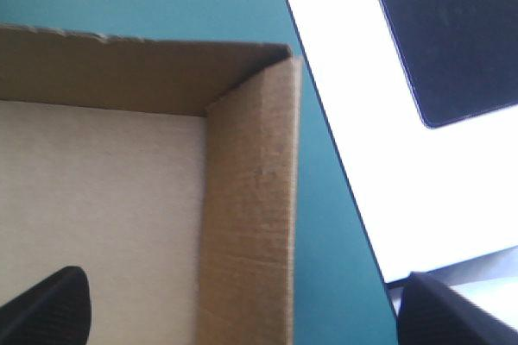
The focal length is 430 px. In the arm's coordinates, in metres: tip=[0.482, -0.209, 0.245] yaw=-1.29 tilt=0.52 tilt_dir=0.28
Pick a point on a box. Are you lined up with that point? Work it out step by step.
Box: at (131, 159)
Spot straight below the gripper: (241, 272)
Offset right in the image: about -0.076 m
Offset up in the image: about 0.075 m
Image right, in the arm's axes = (cos(yaw), sin(yaw)) = (cos(-1.29), sin(-1.29)) = (0.277, -0.961)
Image up, in the arm's axes = (-sin(yaw), cos(yaw)) = (0.961, 0.277)
Move = offset right * image right + offset up * image up = -0.076 * (0.277, -0.961) + 0.075 * (0.961, 0.277) = (0.051, 0.094) m
Goal = tip + move = (0.482, -0.209) + (0.051, 0.094) = (0.533, -0.115) m
Distance to move = sqrt(0.051^2 + 0.094^2) = 0.107 m
Lined up (within 0.02 m)? 0.107 >= 0.02, so no
